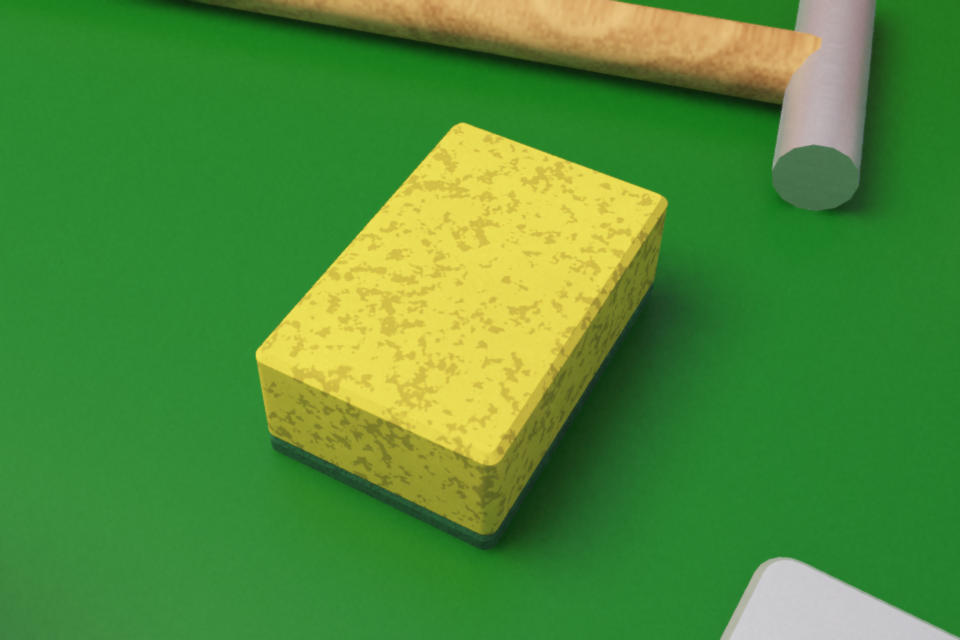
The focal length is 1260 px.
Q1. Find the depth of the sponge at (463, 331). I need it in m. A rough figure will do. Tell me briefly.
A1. Close to 0.31m.

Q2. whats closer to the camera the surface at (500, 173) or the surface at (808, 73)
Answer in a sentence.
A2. Pretty sure it's the surface at (500, 173).

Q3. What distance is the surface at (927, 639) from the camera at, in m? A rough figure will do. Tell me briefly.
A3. 0.29m or so.

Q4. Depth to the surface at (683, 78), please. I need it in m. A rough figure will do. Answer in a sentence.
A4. Its depth is about 0.43m.

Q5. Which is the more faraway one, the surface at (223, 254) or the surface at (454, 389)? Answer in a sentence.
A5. I'd go with the surface at (223, 254).

